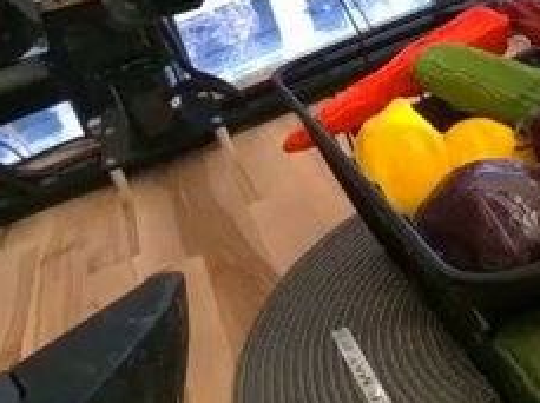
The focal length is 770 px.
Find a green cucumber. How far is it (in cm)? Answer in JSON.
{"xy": [496, 88], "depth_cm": 40.4}
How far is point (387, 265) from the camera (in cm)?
46.0
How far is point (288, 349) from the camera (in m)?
0.415
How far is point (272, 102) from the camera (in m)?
0.776
